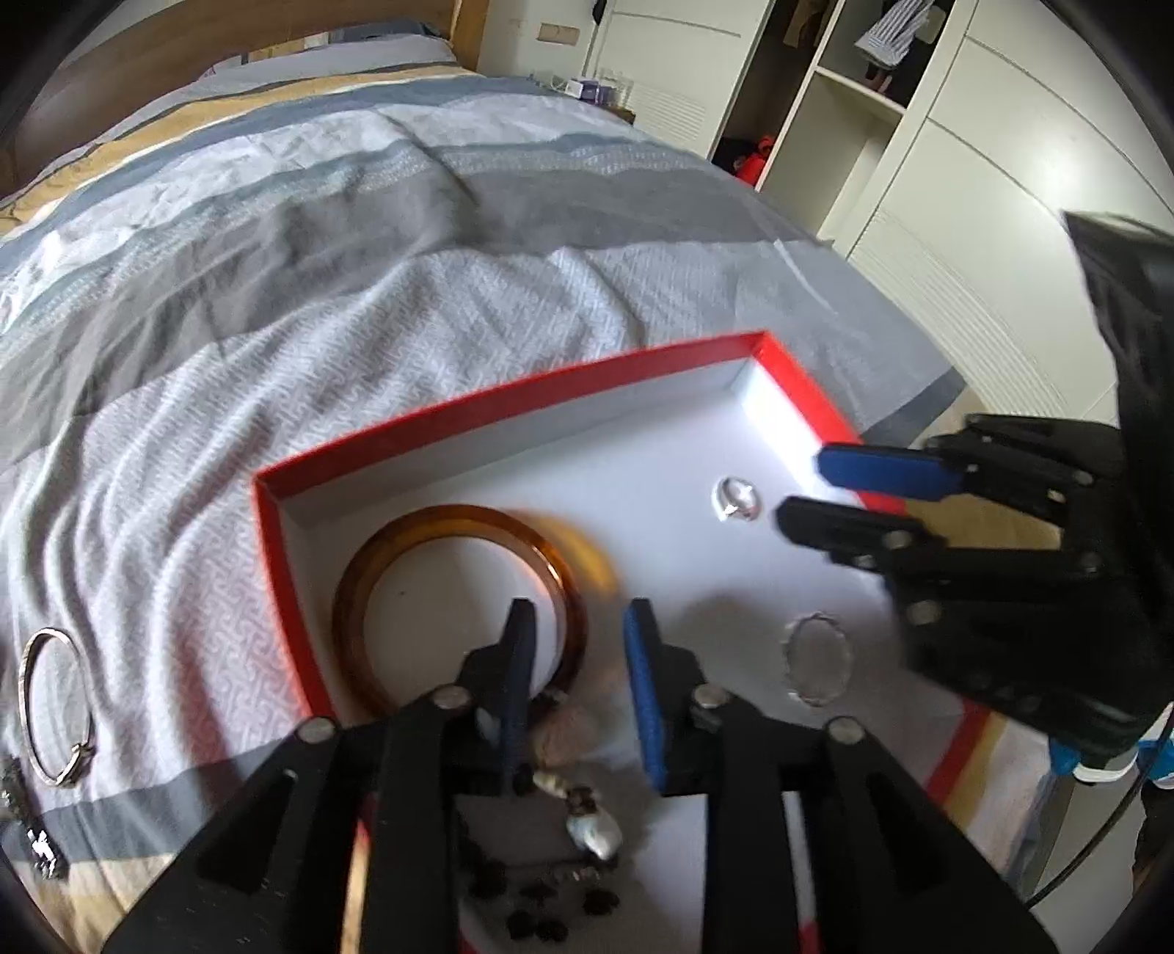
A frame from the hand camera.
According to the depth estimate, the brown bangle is 122 millimetres from the camera.
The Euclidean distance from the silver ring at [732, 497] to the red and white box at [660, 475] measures 32 millimetres.
